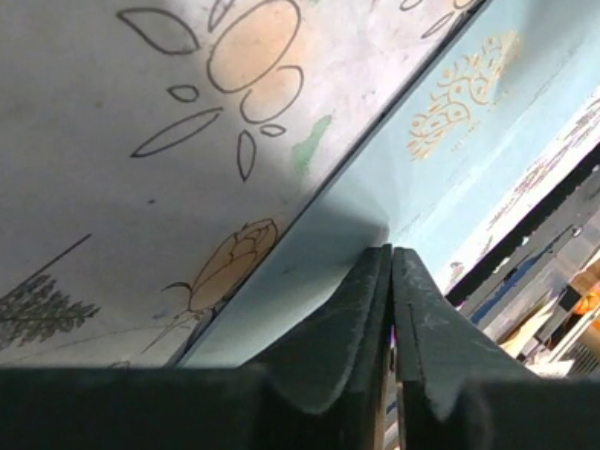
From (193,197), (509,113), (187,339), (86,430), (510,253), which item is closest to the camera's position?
(86,430)

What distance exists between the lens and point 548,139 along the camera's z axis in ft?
0.66

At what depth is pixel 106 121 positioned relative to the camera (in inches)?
2.60

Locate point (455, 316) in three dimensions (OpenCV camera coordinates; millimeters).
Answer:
(24, 14, 98)

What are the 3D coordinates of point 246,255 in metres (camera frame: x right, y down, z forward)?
(-0.008, 0.005, 0.108)

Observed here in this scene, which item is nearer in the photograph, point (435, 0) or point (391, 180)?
point (435, 0)

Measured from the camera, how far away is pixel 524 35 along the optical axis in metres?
0.12

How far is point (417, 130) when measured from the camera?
0.12 m

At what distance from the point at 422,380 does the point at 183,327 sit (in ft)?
0.16

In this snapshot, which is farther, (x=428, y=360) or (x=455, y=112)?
(x=455, y=112)

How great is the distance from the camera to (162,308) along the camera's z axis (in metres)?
0.10

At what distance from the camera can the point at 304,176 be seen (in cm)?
10.3

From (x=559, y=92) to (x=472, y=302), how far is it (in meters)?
0.17

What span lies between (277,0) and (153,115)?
0.058 ft

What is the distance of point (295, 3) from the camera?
0.236ft

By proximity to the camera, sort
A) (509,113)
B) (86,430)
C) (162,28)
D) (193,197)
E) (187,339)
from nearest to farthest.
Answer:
(86,430), (162,28), (193,197), (187,339), (509,113)

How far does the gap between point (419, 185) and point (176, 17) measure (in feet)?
0.28

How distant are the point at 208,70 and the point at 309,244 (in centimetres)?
5.6

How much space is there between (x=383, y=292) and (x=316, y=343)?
3.6 centimetres

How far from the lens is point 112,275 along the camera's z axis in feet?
0.28

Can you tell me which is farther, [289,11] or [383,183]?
[383,183]

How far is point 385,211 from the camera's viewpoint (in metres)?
0.14

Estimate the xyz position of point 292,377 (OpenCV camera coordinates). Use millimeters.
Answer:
(-1, 18, 78)
